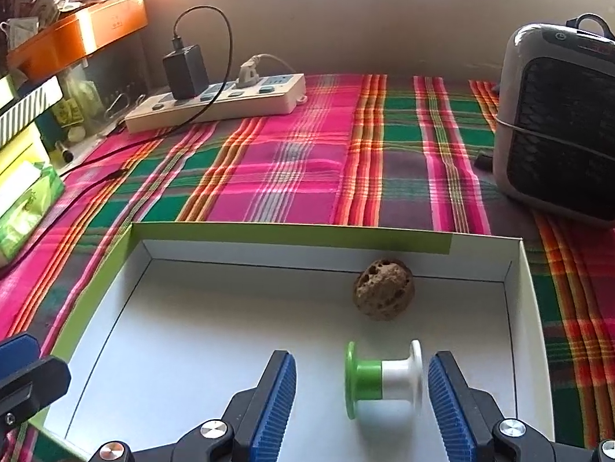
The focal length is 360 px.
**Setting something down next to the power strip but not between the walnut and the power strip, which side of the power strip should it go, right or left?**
Left

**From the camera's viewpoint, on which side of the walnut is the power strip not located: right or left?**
Right

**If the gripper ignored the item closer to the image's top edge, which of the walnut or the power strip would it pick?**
The walnut

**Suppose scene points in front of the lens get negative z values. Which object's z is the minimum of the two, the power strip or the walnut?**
The power strip

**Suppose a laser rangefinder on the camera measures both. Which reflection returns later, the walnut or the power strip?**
The power strip

